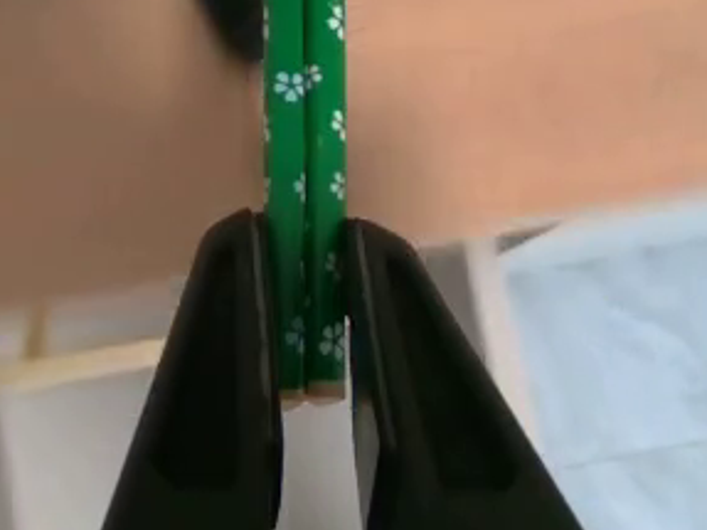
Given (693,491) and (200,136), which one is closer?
(200,136)

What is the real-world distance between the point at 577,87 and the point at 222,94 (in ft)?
0.247

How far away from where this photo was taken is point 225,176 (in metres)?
0.168

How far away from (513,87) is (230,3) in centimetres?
6.3

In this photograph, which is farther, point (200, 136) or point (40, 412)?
point (40, 412)

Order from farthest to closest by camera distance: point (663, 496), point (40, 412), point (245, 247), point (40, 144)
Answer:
point (663, 496) > point (40, 412) > point (40, 144) > point (245, 247)

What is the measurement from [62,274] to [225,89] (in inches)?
2.05

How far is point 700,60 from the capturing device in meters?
0.182

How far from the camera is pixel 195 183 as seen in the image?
167mm

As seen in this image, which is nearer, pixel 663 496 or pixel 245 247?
pixel 245 247

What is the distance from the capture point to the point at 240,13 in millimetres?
169

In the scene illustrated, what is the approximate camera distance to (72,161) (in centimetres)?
16.4

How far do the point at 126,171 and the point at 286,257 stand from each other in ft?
0.184

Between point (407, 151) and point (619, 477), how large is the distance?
0.860 meters

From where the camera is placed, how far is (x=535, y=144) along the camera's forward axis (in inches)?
6.91

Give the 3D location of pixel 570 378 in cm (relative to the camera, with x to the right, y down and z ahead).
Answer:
(24.0, 12.8, 94.9)

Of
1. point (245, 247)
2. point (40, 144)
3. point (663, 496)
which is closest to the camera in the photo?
point (245, 247)

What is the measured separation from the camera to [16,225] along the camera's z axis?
161 millimetres

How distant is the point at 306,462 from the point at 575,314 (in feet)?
1.546

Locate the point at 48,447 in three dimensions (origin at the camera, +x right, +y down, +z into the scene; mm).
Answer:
(-224, 134, 567)

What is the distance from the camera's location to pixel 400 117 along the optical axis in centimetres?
17.4

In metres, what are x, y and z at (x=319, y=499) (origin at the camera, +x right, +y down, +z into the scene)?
(-0.026, 0.169, 0.585)

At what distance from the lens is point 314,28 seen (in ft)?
0.423
